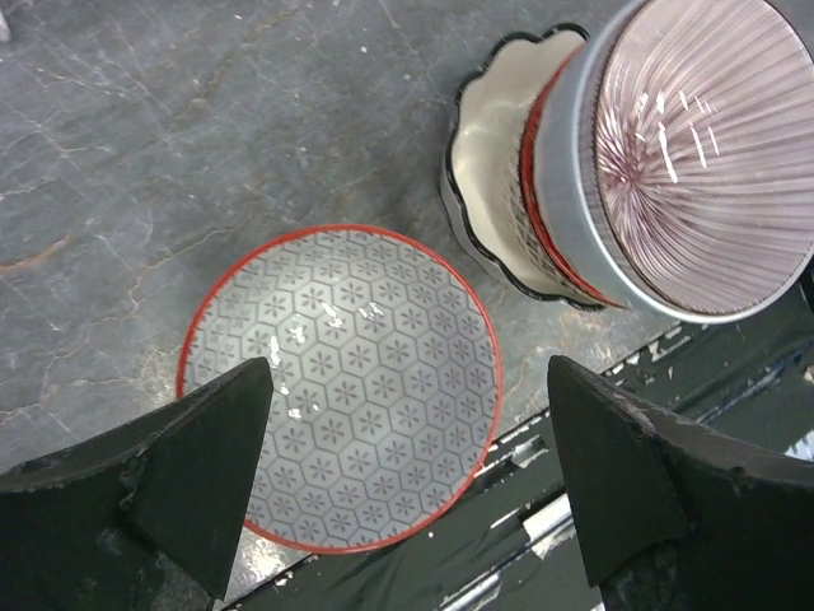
### Sideways distance, fingertips to the grey hexagon bowl at (x=374, y=336)? Report lengths in centimetres.
1.5 centimeters left

### What advance is still needed to bring the fingertips level with the grey hexagon bowl at (x=374, y=336)? Report lengths in centimetres.
About 5.0 centimeters

